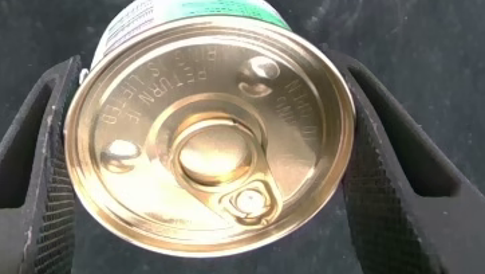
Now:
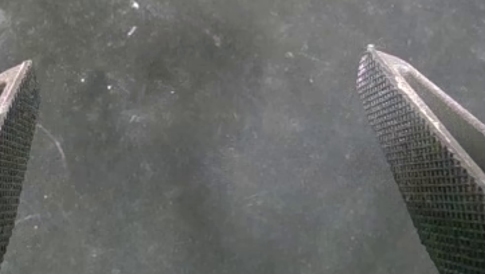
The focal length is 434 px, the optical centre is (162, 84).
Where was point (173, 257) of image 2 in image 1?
out of view
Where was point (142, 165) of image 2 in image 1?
out of view
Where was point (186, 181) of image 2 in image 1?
out of view
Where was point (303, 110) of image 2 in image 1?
out of view
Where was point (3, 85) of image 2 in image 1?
on the gripper
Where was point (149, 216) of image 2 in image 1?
out of view
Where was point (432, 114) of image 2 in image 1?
on the gripper
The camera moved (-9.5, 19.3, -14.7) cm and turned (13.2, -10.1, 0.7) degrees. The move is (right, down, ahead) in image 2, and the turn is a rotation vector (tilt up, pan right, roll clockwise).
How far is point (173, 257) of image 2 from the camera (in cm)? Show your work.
Match in image 1: out of view, so can't triangulate
Depth ~ 21.8 cm
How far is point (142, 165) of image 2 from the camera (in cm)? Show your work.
Match in image 1: out of view, so can't triangulate
Depth ~ 22.7 cm
